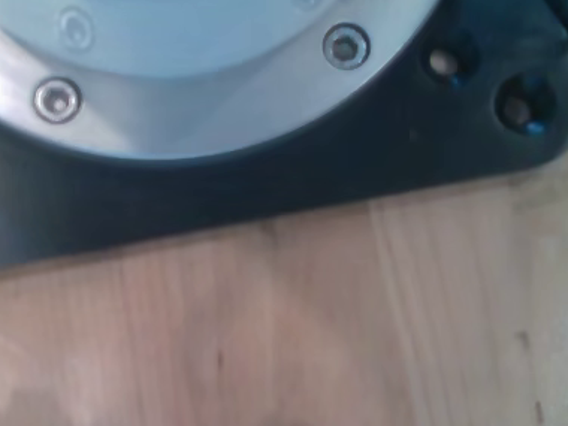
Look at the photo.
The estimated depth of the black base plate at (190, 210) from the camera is 0.18 metres.
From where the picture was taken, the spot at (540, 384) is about 0.18 metres away.
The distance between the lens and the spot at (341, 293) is 0.18 metres.
